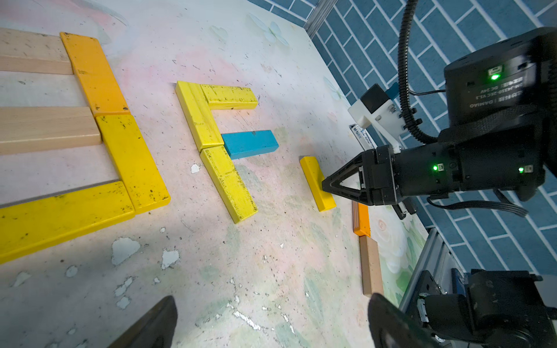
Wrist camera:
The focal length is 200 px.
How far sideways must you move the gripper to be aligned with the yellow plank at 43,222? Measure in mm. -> Left by 154 mm.
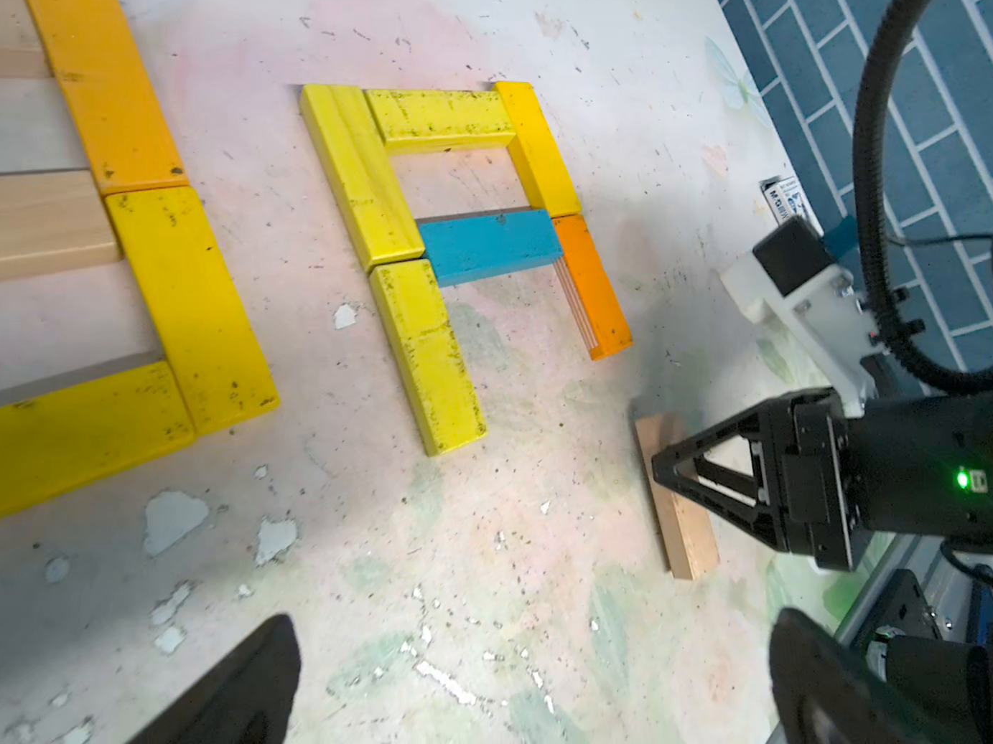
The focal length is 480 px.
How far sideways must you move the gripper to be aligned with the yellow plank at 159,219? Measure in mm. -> Left by 144 mm.
